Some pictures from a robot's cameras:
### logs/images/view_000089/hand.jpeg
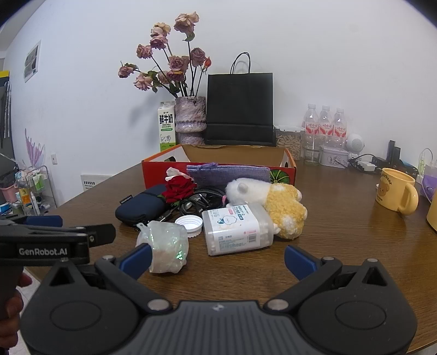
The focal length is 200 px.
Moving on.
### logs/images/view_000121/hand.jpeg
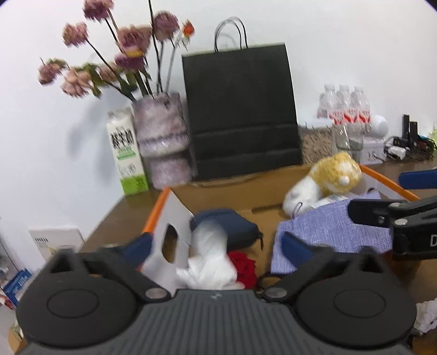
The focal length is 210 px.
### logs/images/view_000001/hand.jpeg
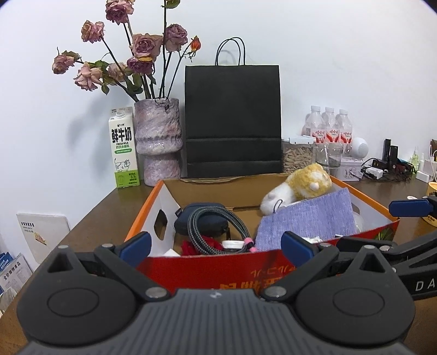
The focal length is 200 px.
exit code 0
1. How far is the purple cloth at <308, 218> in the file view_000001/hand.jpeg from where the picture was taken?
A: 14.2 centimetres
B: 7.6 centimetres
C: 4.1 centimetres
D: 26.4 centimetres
D
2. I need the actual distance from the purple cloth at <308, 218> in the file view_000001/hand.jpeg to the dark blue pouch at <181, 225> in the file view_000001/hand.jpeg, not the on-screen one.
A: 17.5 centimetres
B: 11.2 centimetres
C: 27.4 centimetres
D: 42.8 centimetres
A
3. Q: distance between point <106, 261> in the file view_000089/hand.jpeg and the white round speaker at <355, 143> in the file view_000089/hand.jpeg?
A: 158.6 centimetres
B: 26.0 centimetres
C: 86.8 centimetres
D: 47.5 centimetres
C
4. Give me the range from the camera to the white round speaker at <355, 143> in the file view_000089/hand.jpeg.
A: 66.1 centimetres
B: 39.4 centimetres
A
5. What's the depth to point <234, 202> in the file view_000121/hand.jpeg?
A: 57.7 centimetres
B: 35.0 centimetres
B
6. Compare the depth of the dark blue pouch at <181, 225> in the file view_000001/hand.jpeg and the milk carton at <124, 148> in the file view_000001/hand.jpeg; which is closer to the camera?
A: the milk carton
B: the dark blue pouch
B
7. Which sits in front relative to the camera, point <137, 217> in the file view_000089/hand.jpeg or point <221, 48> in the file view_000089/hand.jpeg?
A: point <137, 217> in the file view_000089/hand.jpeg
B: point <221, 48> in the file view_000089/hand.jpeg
A
